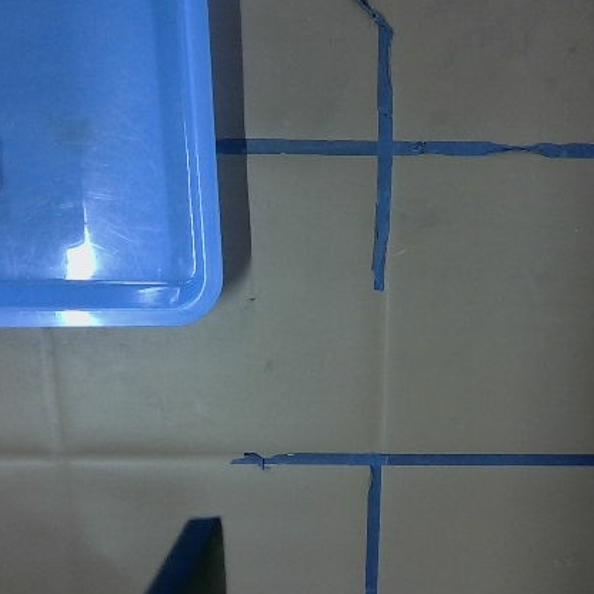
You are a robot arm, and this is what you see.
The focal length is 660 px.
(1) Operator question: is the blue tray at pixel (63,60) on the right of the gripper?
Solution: No.
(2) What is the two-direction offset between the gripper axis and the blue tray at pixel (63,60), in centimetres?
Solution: The gripper should go 22 centimetres left and 18 centimetres up.
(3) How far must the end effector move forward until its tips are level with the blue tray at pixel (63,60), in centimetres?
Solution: Looks like 30 centimetres.
